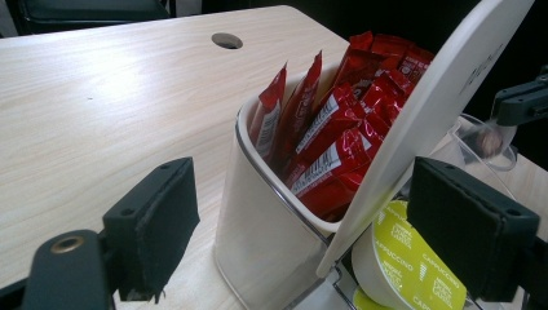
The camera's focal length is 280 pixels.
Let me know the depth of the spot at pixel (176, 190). The spot at pixel (176, 190) sits 8.0 cm from the camera.
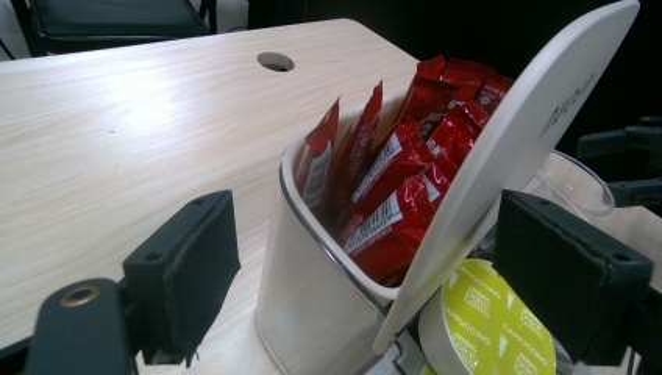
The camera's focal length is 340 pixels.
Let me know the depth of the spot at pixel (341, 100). The spot at pixel (341, 100) sits 42.7 cm from the camera.
